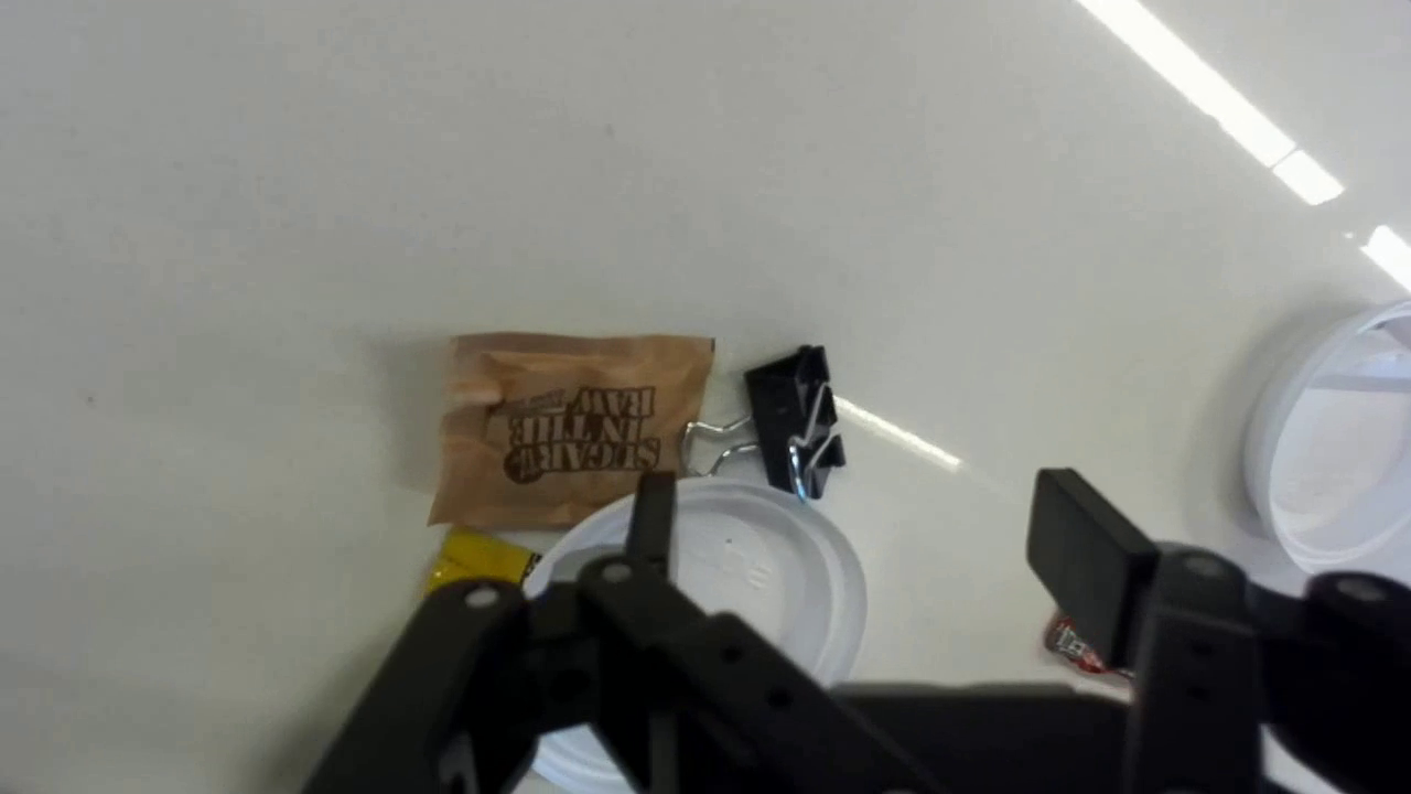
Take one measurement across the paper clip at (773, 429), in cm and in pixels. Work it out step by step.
Actual span ≈ 3.9 cm
Edges: (680, 447), (836, 418)
Span in pixels = √((836 - 680)² + (447 - 418)²) = 159 px
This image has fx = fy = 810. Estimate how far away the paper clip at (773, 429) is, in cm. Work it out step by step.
Distance from the camera = focal length · actual span / span in pixels = 810 · 3.9 / 159 = 19.9 cm
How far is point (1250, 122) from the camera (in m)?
0.215
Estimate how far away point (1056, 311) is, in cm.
21.6
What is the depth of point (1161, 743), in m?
0.076
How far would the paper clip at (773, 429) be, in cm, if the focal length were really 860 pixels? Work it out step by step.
Distance from the camera = focal length · actual span / span in pixels = 860 · 3.9 / 159 = 21.1 cm
